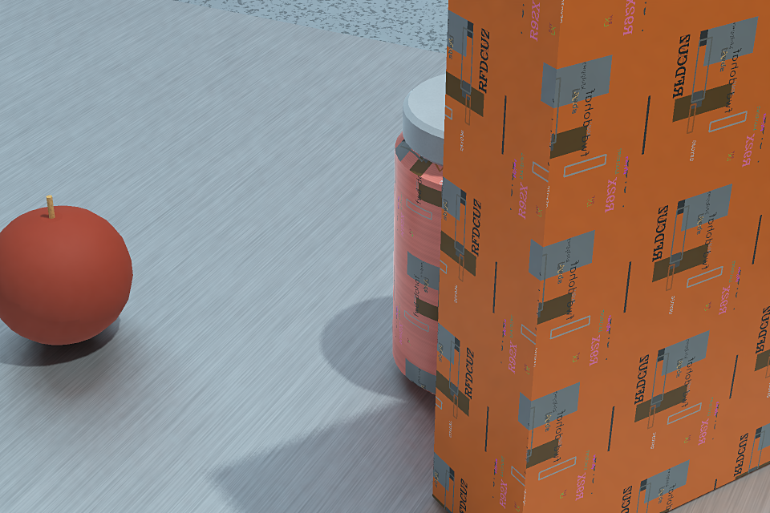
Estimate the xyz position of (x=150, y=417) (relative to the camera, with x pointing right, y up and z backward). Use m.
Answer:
(-0.097, -0.066, -0.571)

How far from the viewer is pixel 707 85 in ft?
1.397

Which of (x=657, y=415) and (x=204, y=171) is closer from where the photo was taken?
(x=657, y=415)

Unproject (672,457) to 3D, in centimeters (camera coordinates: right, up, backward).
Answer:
(10.6, -7.4, -50.8)

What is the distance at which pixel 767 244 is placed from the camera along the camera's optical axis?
0.481m

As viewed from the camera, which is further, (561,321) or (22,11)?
(22,11)

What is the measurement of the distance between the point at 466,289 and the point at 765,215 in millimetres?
106

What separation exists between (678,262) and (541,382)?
2.42 inches

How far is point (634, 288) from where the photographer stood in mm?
451

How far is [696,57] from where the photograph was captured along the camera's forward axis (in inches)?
16.44

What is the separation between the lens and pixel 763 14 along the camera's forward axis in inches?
16.74

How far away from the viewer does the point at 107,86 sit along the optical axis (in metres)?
0.854

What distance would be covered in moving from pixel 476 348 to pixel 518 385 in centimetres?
2.4

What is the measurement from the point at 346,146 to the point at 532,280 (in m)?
0.370

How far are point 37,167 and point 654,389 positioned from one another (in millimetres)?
410

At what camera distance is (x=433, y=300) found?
1.816 ft

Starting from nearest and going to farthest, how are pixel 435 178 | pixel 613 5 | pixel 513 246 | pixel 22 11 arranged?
pixel 613 5 < pixel 513 246 < pixel 435 178 < pixel 22 11

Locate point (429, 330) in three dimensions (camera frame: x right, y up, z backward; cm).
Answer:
(1.8, -3.0, -56.2)

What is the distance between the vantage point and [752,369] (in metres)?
0.511

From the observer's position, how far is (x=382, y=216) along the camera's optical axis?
71.6 cm

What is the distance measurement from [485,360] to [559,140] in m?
0.096

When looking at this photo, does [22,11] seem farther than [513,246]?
Yes

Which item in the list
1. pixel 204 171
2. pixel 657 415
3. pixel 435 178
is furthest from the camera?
pixel 204 171
